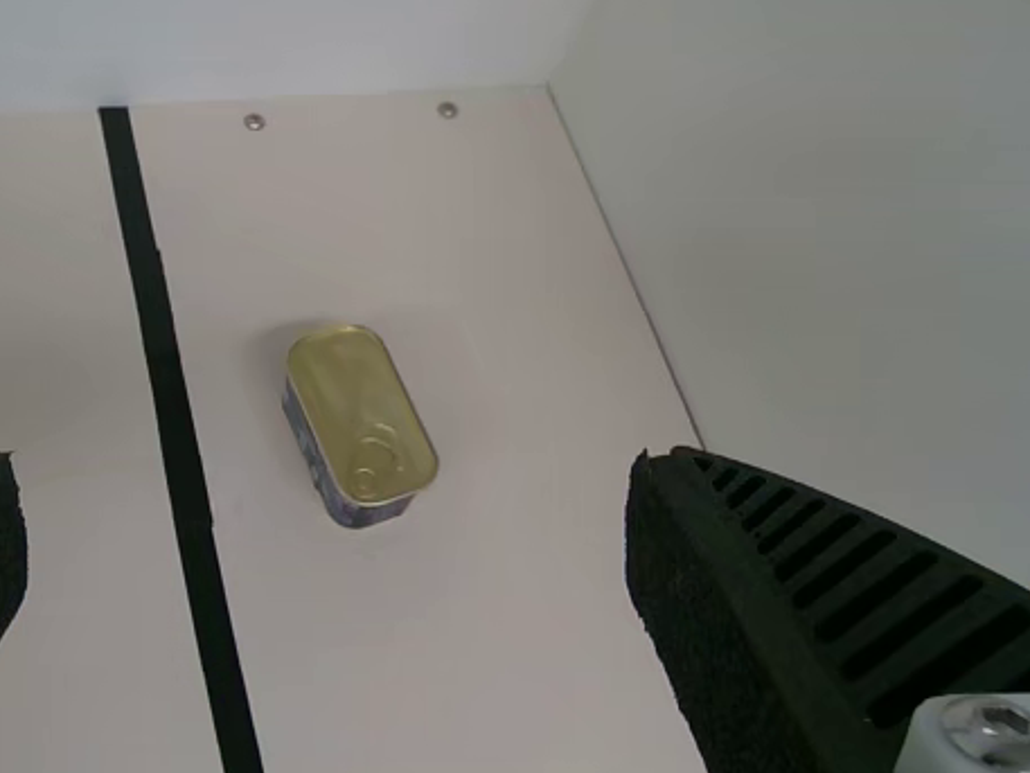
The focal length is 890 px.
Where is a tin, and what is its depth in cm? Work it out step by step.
Pixel: (363, 420)
Edges: (311, 332), (396, 514)
Apparent size = √((396 − 311)² + (514 − 332)²) = 201 px
Real size ≈ 10.6 cm
Depth = focal length × real size / apparent size = 890 × 10.6 / 201 = 46.9 cm
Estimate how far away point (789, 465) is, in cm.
48.7
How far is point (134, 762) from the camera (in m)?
0.41
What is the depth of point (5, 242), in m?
0.51
